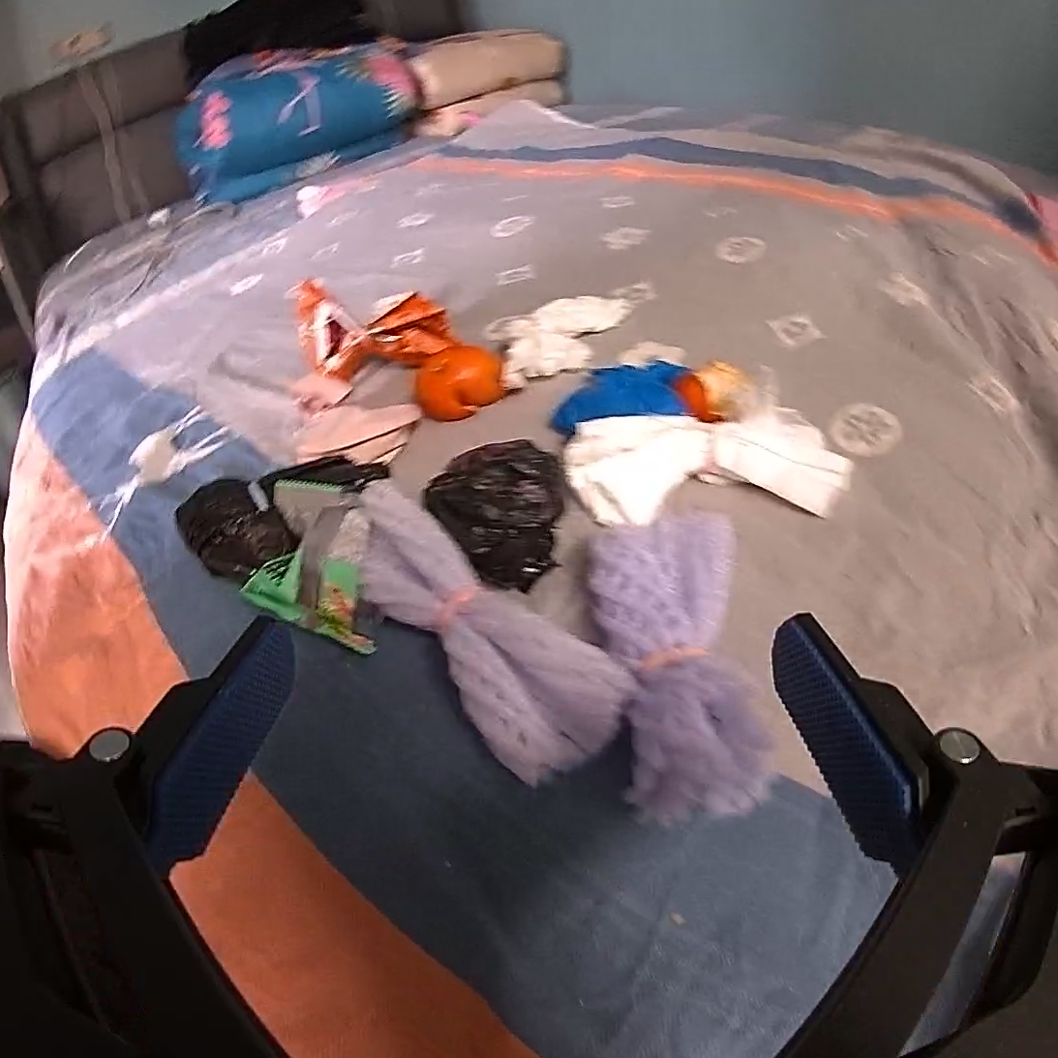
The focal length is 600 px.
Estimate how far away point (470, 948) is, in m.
0.140
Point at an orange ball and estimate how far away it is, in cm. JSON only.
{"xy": [457, 382], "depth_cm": 37.8}
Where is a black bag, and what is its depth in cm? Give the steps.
Pixel: (498, 508)
Edge pixels: (461, 549), (562, 467)
Size in the image = √((562 - 461)² + (549 - 467)²) = 130 px
Physical size ≈ 5.8 cm
Distance from the camera = focal length × physical size / size in the image = 600 × 5.8 / 130 = 26.8 cm
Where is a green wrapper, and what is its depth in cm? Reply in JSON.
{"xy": [315, 586], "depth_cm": 24.3}
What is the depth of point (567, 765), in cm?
19.3
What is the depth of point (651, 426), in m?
0.297
